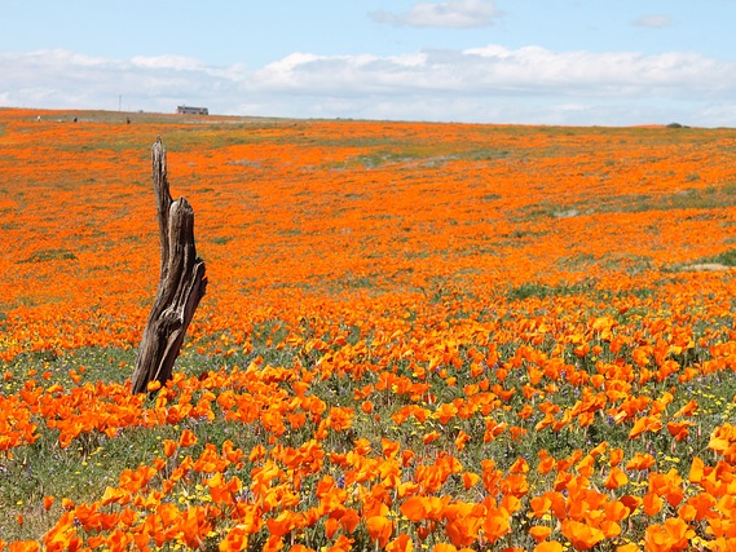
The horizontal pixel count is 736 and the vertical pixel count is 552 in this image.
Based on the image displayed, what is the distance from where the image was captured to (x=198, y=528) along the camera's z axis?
3125 mm

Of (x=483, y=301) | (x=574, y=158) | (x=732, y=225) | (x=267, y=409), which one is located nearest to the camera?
(x=267, y=409)

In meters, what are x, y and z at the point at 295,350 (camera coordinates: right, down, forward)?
(-0.91, 0.94, 8.80)

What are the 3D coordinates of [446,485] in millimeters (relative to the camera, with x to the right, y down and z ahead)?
(484, 1286, 4342)

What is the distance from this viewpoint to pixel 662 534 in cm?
265

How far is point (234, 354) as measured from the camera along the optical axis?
9101 mm

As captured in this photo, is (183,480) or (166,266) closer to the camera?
(183,480)

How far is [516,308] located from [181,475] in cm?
863

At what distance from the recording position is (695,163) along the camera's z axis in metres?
42.0

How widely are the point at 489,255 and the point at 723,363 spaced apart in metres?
17.3

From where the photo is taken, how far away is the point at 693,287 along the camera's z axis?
455 inches

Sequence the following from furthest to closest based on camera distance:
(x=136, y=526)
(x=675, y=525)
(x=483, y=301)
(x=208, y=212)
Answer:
(x=208, y=212), (x=483, y=301), (x=136, y=526), (x=675, y=525)

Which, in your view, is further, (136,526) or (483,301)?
(483,301)

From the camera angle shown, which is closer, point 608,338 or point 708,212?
point 608,338

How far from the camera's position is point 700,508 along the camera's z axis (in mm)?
2935

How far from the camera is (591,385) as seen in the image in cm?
624

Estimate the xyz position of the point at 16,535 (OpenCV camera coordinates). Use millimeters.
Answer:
(-2052, 1516, 4078)

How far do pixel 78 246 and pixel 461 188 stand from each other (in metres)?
22.3

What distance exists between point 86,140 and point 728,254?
7233 centimetres

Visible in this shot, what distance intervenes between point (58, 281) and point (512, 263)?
14438mm

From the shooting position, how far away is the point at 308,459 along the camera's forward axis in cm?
381

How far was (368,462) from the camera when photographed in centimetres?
350

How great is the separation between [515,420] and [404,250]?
19909 mm
